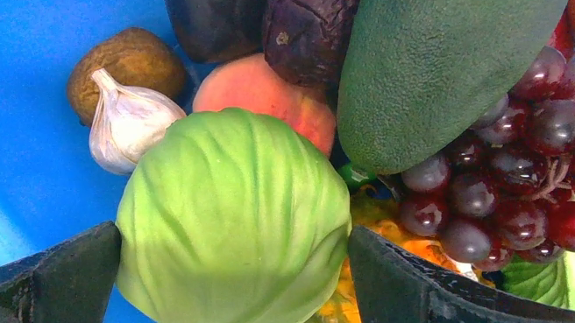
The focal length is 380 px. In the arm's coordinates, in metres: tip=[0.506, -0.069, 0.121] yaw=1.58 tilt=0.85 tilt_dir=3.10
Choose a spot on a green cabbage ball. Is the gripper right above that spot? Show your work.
Green cabbage ball: pixel (234, 220)
Where the gripper would land: (232, 229)
Offset right in the image ≈ 0.000 m
Offset up in the image ≈ 0.007 m
Image right, in the arm's axes = (cos(yaw), sin(yaw)) = (cos(1.58), sin(1.58)) = (-0.009, 1.000)
Image up, in the arm's axes = (-sin(yaw), cos(yaw)) = (-1.000, -0.009)
Move = offset right × image right + offset up × image up = 0.000 × (-0.009, 1.000) + 0.007 × (-1.000, -0.009) = (-0.007, 0.000) m
New position = tip + move = (0.506, -0.069) + (-0.007, 0.000) = (0.499, -0.069) m
Distance to move = √((-0.007)² + 0.000²) = 0.007 m
Lined up (within 0.02 m)? 0.007 < 0.02, so yes
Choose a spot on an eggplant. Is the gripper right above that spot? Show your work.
Eggplant: pixel (216, 1)
Where the gripper would land: (232, 229)
Offset right in the image ≈ -0.008 m
Offset up in the image ≈ 0.100 m
Image right, in the arm's axes = (cos(yaw), sin(yaw)) = (cos(1.58), sin(1.58)) = (-0.009, 1.000)
Image up, in the arm's axes = (-sin(yaw), cos(yaw)) = (-1.000, -0.009)
Move = offset right × image right + offset up × image up = -0.008 × (-0.009, 1.000) + 0.100 × (-1.000, -0.009) = (-0.100, -0.009) m
New position = tip + move = (0.506, -0.069) + (-0.100, -0.009) = (0.406, -0.078) m
Distance to move = √((-0.100)² + (-0.009)²) = 0.100 m
Lined up (within 0.02 m)? 0.100 ≥ 0.02, so no
